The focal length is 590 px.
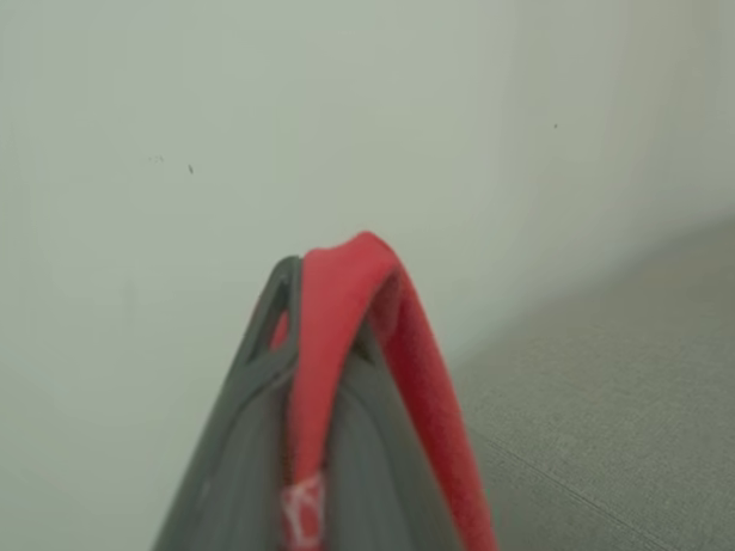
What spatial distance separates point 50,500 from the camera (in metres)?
0.541

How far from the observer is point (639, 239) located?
115.4 centimetres

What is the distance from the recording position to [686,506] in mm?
482

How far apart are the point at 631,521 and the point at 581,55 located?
0.686 meters

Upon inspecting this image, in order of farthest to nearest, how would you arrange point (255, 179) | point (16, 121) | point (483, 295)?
point (483, 295) > point (255, 179) > point (16, 121)

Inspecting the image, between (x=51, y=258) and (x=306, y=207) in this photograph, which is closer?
(x=51, y=258)

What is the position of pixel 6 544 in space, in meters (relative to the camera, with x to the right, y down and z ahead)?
(-0.347, 0.262, 0.523)

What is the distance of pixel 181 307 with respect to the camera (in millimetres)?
585

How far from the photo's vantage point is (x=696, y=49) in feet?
3.659

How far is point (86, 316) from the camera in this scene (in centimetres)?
52.4

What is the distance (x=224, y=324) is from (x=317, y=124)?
0.244 m

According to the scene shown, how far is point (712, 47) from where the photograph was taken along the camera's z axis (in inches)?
45.71

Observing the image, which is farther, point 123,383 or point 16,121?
point 123,383

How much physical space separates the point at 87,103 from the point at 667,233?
1.119 metres

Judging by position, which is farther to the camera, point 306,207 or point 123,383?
point 306,207

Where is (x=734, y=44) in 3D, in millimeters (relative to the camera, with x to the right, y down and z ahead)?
(742, -468, 1216)

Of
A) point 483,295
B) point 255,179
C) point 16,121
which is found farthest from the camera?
point 483,295

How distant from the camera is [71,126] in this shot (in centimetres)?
47.7

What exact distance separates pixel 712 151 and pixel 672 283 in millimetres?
582

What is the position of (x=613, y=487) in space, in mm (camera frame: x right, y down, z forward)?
(205, 177, 510)

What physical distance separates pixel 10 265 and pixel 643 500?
1.859 ft

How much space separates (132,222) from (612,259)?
2.885 feet

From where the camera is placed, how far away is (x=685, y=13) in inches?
41.78
